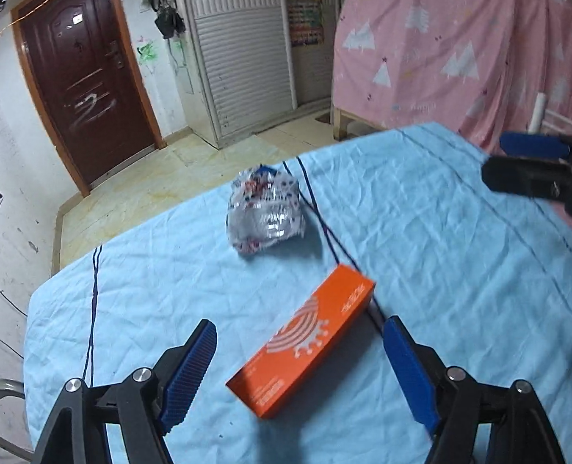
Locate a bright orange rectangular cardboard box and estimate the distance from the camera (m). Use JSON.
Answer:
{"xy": [303, 342], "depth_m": 0.113}

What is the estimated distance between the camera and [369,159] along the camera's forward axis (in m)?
0.250

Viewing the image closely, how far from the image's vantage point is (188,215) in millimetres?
224

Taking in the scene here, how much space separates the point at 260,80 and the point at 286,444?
2.080 meters

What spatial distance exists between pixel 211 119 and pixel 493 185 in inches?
75.47

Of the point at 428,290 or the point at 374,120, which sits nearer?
the point at 428,290

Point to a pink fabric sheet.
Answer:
(457, 52)

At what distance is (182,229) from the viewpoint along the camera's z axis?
0.213 meters

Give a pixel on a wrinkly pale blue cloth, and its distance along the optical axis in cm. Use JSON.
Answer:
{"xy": [445, 238], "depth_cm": 17.7}

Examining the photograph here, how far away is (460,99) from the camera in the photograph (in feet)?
3.117

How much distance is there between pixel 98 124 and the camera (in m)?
1.634

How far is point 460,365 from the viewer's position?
112mm

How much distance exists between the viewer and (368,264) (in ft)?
0.557

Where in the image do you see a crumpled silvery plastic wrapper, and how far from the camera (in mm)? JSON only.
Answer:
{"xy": [266, 213], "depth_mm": 180}

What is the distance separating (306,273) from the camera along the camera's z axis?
171 millimetres

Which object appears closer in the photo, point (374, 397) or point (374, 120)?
point (374, 397)

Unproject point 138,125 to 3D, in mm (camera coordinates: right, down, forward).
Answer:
(-1299, -967, 1898)

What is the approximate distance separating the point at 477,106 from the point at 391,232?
4.092ft

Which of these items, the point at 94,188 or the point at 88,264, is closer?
the point at 88,264

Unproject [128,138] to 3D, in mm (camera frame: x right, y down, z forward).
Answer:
(-1396, -859, 1901)

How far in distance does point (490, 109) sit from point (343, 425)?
1381 millimetres
